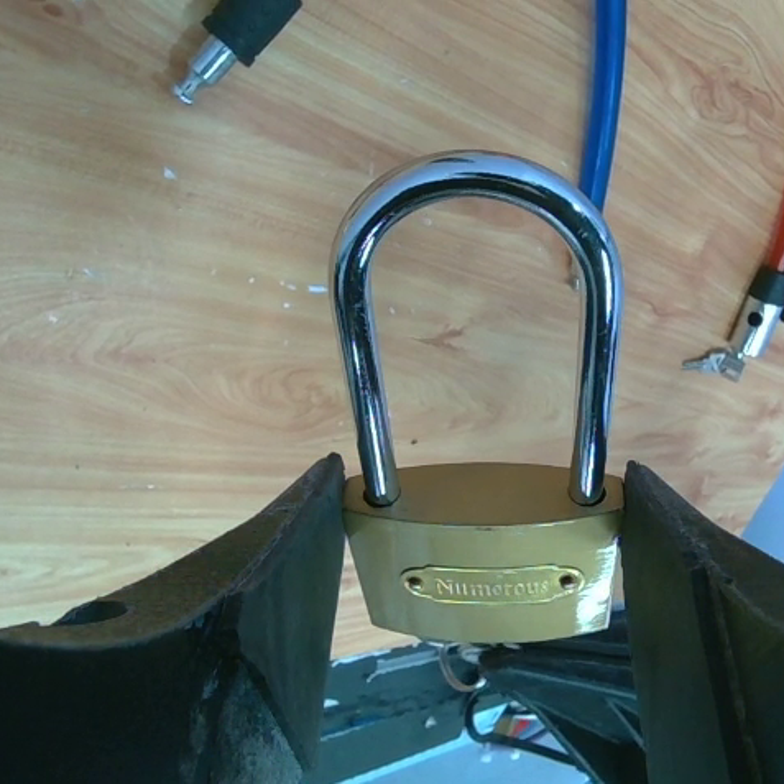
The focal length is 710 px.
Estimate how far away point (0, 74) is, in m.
0.183
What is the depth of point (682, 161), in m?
0.376
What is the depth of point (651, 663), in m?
0.113
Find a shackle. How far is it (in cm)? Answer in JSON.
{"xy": [457, 175], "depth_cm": 11.1}
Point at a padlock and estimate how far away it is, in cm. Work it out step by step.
Pixel: (482, 538)
Endpoints: (351, 397), (613, 396)
Size in pixels = √((613 − 351)² + (397 − 396)²) = 262 px
True size ≈ 4.8 cm
Depth = focal length × true size / size in pixels = 710 × 4.8 / 262 = 13.0 cm
